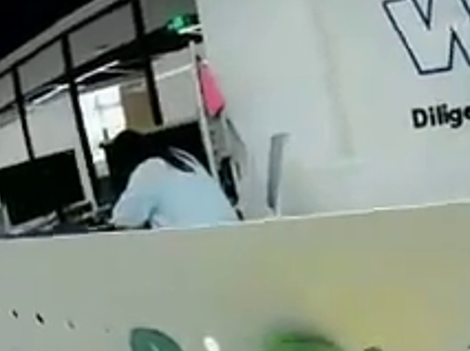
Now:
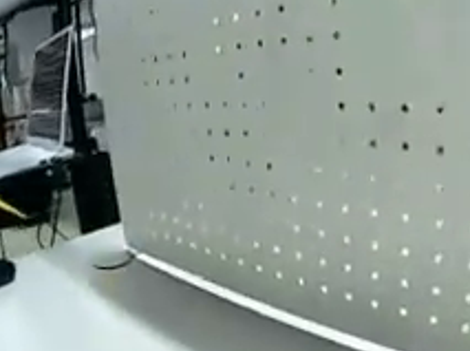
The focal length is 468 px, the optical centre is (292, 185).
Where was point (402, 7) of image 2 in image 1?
out of view
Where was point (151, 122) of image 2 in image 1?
out of view
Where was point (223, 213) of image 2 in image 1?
out of view
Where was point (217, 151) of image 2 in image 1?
out of view
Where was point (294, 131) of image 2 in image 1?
out of view
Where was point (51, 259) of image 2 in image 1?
out of view
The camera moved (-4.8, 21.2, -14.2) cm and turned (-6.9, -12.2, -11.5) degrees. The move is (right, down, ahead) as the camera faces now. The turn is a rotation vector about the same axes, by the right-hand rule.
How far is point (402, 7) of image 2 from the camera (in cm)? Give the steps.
Match in image 1: out of view, so can't triangulate
Estimated depth ≈ 28.4 cm
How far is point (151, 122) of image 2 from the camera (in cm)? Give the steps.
Match in image 1: out of view, so can't triangulate
Estimated depth ≈ 50.3 cm
